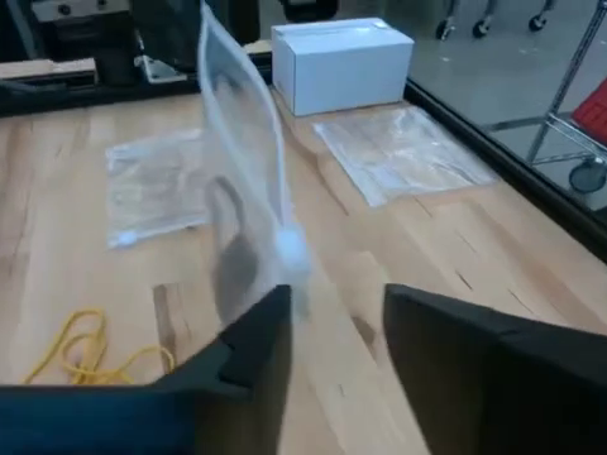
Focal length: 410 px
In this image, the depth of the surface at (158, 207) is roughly 37.5 cm.
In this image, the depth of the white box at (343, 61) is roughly 48.9 cm.
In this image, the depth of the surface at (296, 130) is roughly 49.0 cm.
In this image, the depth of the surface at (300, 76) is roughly 48.4 cm.
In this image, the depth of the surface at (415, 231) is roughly 36.5 cm.
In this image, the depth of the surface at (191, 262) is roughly 32.7 cm.
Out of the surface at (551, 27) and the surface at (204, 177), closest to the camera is the surface at (204, 177).
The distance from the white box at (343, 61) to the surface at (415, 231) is 24.3 cm.
